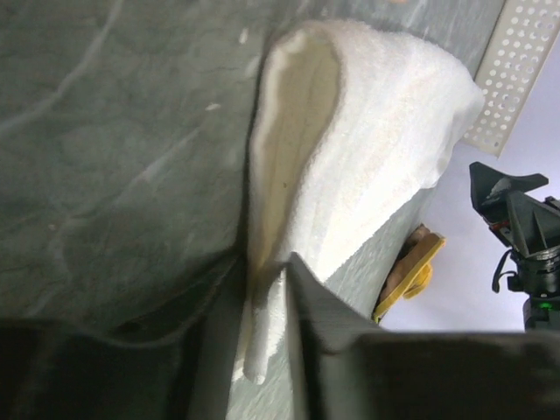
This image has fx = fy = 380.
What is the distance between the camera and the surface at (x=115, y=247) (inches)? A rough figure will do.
About 4 inches.
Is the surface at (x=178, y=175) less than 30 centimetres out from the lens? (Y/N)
Y
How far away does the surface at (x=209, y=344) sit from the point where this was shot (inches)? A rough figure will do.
It's roughly 4 inches from the lens.
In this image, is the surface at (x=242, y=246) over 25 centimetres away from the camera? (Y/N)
N
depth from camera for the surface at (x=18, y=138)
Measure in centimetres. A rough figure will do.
I'd estimate 6 centimetres.
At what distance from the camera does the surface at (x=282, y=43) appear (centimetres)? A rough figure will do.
Its depth is about 11 centimetres.
